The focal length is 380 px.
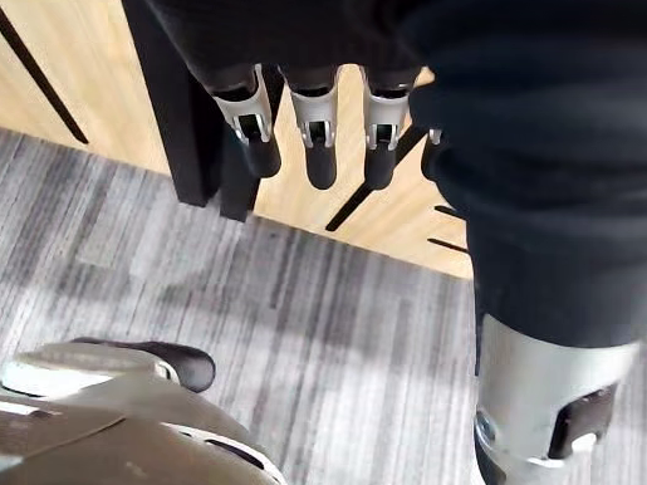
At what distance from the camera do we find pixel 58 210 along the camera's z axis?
2.319 feet

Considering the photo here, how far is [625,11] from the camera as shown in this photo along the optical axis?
4.2 centimetres

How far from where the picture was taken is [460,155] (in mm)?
65

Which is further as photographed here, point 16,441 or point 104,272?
point 104,272

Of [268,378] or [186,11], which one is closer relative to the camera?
[186,11]

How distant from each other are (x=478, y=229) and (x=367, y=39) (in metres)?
0.042

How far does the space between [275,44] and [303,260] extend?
2.235 feet

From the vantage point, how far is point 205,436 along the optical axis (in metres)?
0.208

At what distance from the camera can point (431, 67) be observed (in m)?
0.061

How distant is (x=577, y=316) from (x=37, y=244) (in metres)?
0.810

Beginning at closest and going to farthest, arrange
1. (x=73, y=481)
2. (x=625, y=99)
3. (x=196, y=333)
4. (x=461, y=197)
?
(x=625, y=99)
(x=461, y=197)
(x=73, y=481)
(x=196, y=333)

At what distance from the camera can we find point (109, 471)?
151mm

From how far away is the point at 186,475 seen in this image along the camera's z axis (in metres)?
0.167

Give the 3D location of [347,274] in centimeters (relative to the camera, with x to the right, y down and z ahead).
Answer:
(5.1, 6.6, 77.3)

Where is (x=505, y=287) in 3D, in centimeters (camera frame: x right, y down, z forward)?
(3.3, 0.8, 6.5)

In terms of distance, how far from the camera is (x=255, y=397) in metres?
0.681

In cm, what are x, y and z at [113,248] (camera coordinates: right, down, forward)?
(-36.1, 1.2, 70.4)

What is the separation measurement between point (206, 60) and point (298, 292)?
26.00 inches

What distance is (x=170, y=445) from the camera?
0.185 metres

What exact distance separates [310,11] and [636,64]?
54 millimetres

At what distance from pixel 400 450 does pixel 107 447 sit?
67.7 cm

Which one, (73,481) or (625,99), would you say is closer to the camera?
(625,99)

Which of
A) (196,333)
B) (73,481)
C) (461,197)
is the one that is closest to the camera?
(461,197)
